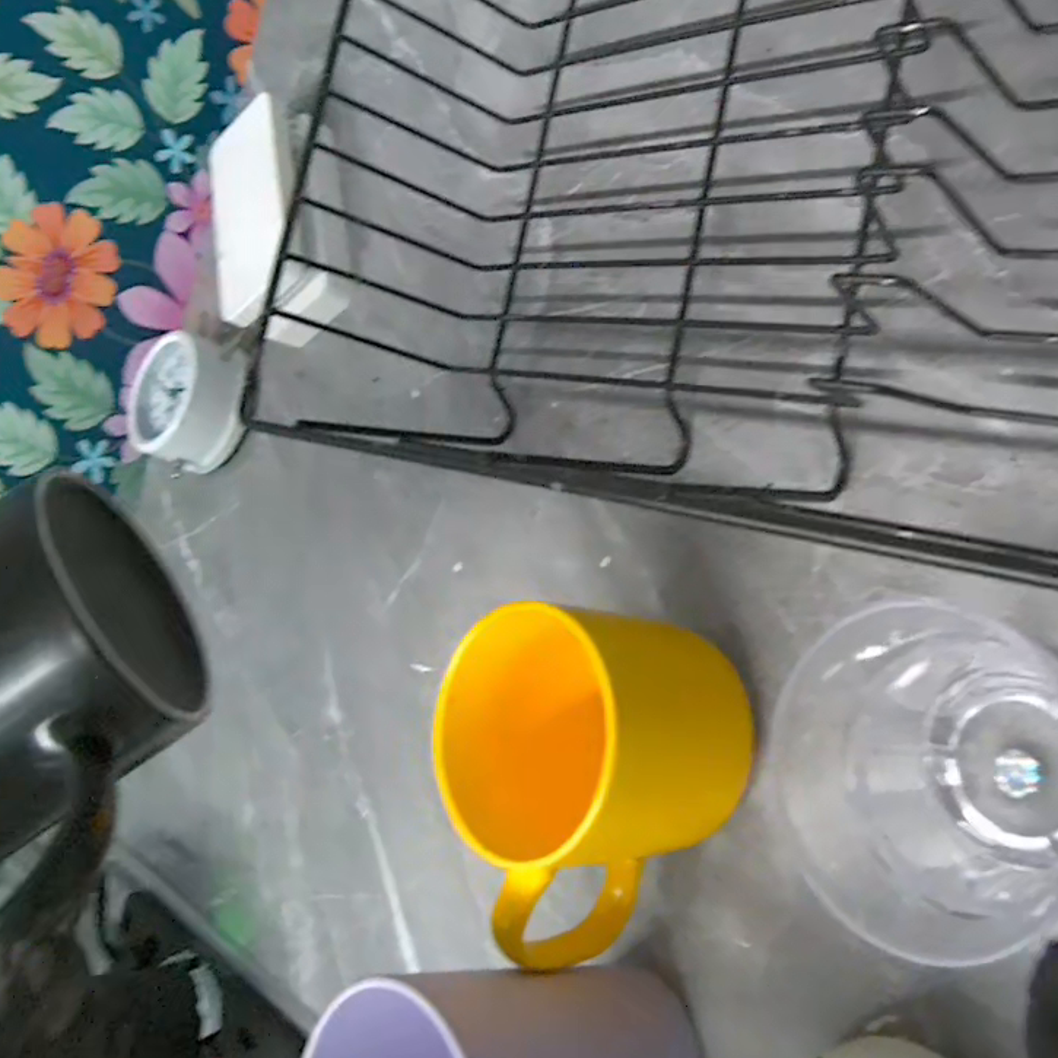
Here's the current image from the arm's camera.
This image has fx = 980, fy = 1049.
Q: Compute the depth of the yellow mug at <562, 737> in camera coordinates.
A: The image puts the yellow mug at <562, 737> at a depth of 0.395m.
